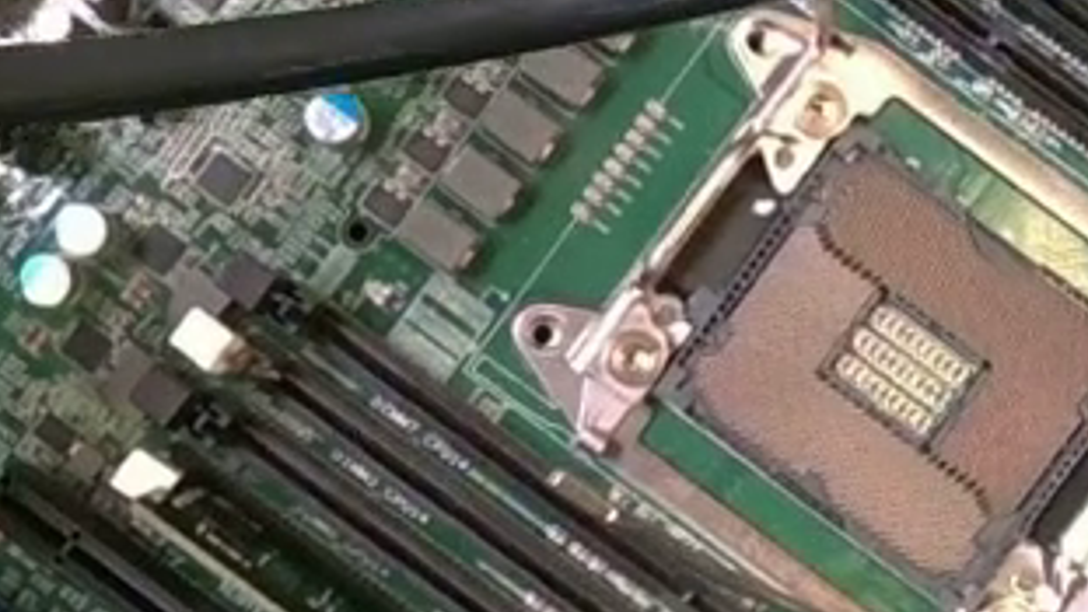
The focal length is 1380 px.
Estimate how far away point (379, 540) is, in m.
0.208
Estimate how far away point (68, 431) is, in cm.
21.4
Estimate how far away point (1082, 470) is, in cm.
21.1
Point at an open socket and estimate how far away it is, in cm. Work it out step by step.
Pixel: (914, 368)
Endpoints: (763, 581), (1055, 170)
Span in the image = √((1055 - 763)² + (581 - 170)²) = 504 px
Real span ≈ 7.7 cm
Depth = focal length × real span / span in the image = 1380 × 7.7 / 504 = 21.1 cm
